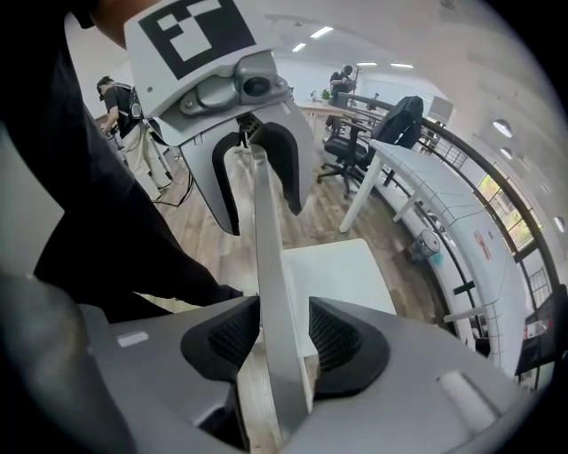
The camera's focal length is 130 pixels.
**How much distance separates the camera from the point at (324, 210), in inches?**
48.4 inches

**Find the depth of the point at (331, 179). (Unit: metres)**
1.529 metres

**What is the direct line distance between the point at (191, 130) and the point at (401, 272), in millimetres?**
1370 millimetres

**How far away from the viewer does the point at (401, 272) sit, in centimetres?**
86.9 centimetres

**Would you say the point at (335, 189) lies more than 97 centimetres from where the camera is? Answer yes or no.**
Yes

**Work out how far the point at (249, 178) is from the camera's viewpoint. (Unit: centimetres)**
150.6 centimetres

